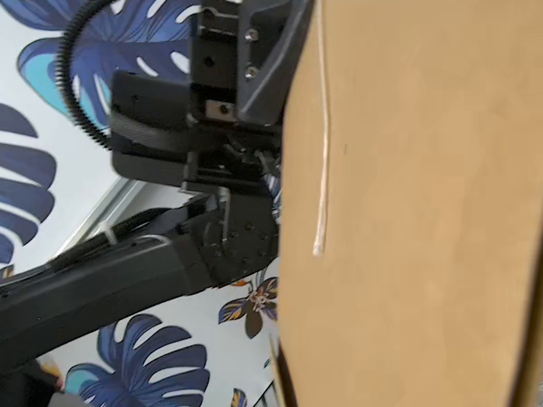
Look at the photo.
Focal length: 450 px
Give me the depth of the point at (465, 113). (Unit: centimetres) Round it.
approximately 6 cm
Determine the additional camera distance of the point at (245, 368) over the point at (258, 146). (Unit: centimetres) Round it.
approximately 45 cm
Report the depth value at the point at (30, 168). (Unit: centimetres) Round it.
approximately 68 cm
What's the spatial distance between the point at (30, 168) and the point at (245, 368)? (Unit: centimetres) Round it.
approximately 41 cm
need distance the point at (469, 22) to the point at (262, 172)
(Unit: centimetres) Round it.
approximately 32 cm
depth of the point at (469, 22)
(Unit: centimetres) Round it.
approximately 6 cm
Range to the point at (262, 172)? (Unit: centimetres) Round it.
approximately 38 cm
What distance separates the point at (292, 383) from the camera? (Unit: centimetres) Round it.
approximately 22 cm
